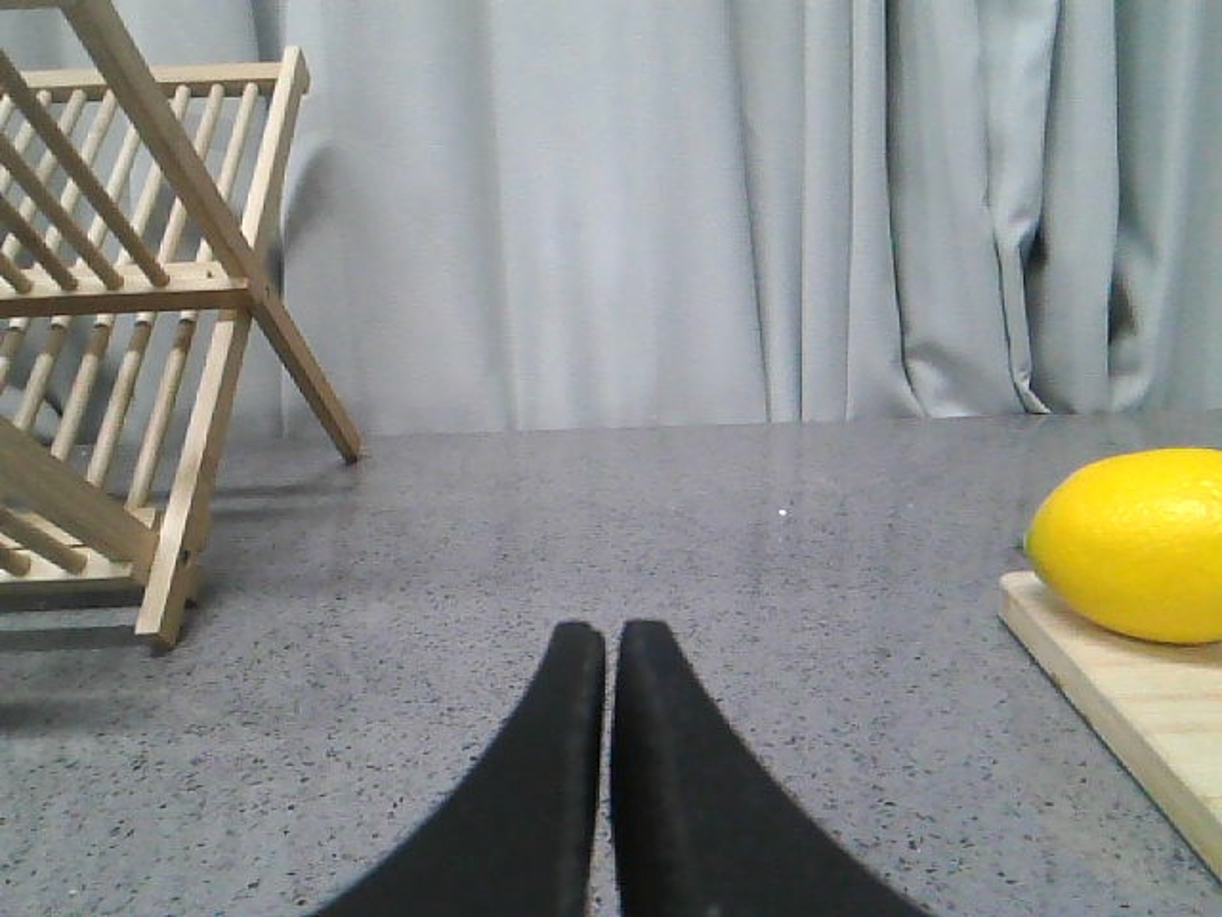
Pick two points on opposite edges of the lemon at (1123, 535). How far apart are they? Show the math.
Actual size ~ 6.0 cm
Opposite edges: (1123, 455), (1123, 633)
Apparent size = 633 - 455 = 178 px
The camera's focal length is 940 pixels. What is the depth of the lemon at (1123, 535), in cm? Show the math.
Depth = focal length * actual size / apparent size = 940 * 6.0 / 178 = 31.7 cm
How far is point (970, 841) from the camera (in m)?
0.264
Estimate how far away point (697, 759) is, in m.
0.076
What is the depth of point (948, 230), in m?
0.670
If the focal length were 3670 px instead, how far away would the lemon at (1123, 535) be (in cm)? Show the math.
Depth = focal length * actual size / apparent size = 3670 * 6.0 / 178 = 123.7 cm
